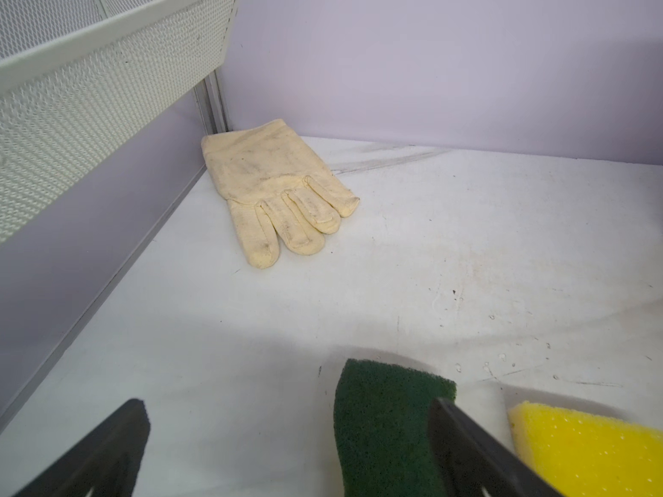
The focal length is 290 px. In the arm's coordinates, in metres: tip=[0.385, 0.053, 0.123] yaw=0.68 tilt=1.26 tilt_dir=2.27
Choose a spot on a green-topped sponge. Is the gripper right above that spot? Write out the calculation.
Green-topped sponge: at (384, 396)
Spot straight below the gripper: (305, 479)
Gap right in the picture ≈ 0.050 m
Gap up in the picture ≈ 0.034 m
Picture right, in the arm's axes = (cos(yaw), sin(yaw)) = (cos(0.68), sin(0.68)) = (0.778, 0.629)
Picture up, in the arm's axes = (-sin(yaw), cos(yaw)) = (-0.629, 0.778)
Move = gap right × picture right + gap up × picture up = 0.050 × (0.778, 0.629) + 0.034 × (-0.629, 0.778) = (0.018, 0.058) m
New position = tip + move = (0.385, 0.053) + (0.018, 0.058) = (0.403, 0.111) m
Length of the move = √(0.018² + 0.058²) = 0.061 m
Lined up (within 0.02 m)? 0.061 ≥ 0.02, so no
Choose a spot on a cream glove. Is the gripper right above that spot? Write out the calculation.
Cream glove: at (284, 194)
Spot straight below the gripper: (305, 479)
Gap right in the picture ≈ -0.013 m
Gap up in the picture ≈ 0.242 m
Picture right, in the arm's axes = (cos(yaw), sin(yaw)) = (cos(0.68), sin(0.68)) = (0.778, 0.629)
Picture up, in the arm's axes = (-sin(yaw), cos(yaw)) = (-0.629, 0.778)
Move = gap right × picture right + gap up × picture up = -0.013 × (0.778, 0.629) + 0.242 × (-0.629, 0.778) = (-0.162, 0.180) m
New position = tip + move = (0.385, 0.053) + (-0.162, 0.180) = (0.223, 0.233) m
Length of the move = √((-0.162)² + 0.180²) = 0.242 m
Lined up (within 0.02 m)? 0.242 ≥ 0.02, so no
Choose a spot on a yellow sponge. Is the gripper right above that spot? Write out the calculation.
Yellow sponge: at (611, 463)
Spot straight below the gripper: (305, 479)
Gap right in the picture ≈ 0.159 m
Gap up in the picture ≈ 0.000 m
Picture right, in the arm's axes = (cos(yaw), sin(yaw)) = (cos(0.68), sin(0.68)) = (0.778, 0.629)
Picture up, in the arm's axes = (-sin(yaw), cos(yaw)) = (-0.629, 0.778)
Move = gap right × picture right + gap up × picture up = 0.159 × (0.778, 0.629) + 0.000 × (-0.629, 0.778) = (0.124, 0.100) m
New position = tip + move = (0.385, 0.053) + (0.124, 0.100) = (0.509, 0.153) m
Length of the move = √(0.124² + 0.100²) = 0.159 m
Lined up (within 0.02 m)? 0.159 ≥ 0.02, so no
